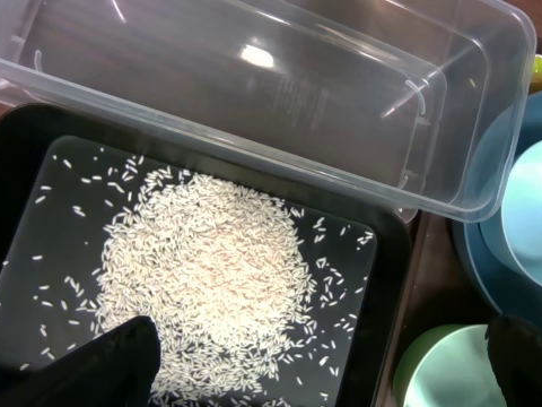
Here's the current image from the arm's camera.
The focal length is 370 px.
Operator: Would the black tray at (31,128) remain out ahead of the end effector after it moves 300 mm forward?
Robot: no
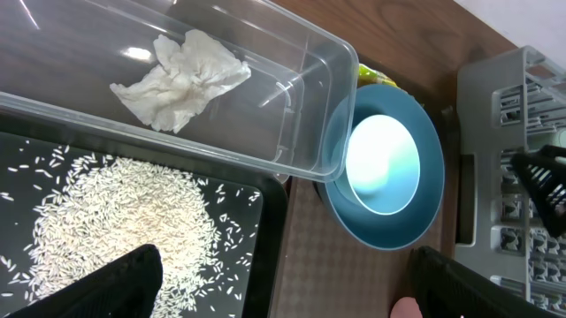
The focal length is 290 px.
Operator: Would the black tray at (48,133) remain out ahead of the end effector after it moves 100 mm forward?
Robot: yes
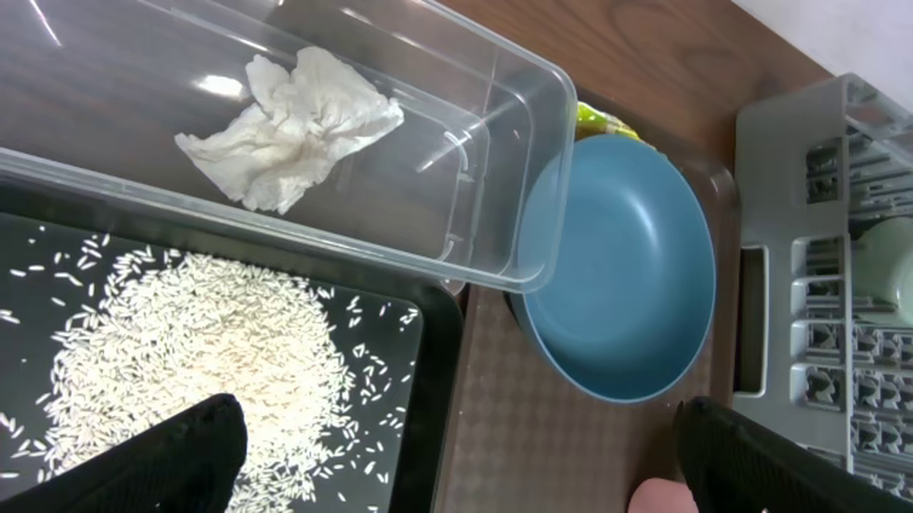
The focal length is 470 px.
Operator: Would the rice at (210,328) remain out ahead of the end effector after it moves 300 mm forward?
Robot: no
